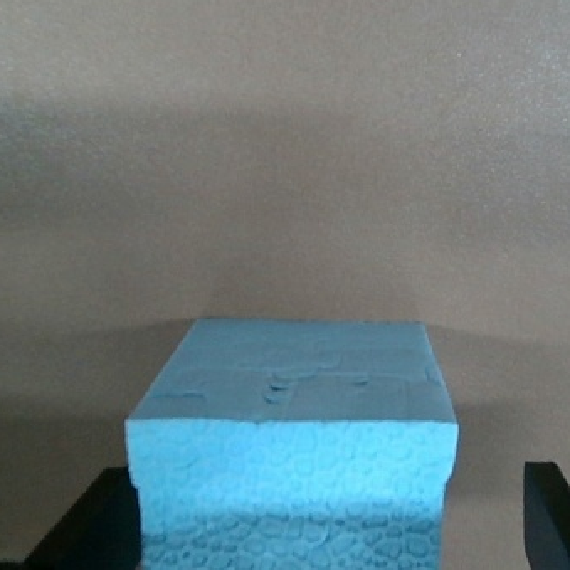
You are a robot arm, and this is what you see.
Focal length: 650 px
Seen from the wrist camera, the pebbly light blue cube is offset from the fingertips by 4 millimetres to the left.
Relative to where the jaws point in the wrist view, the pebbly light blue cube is 28 millimetres up.
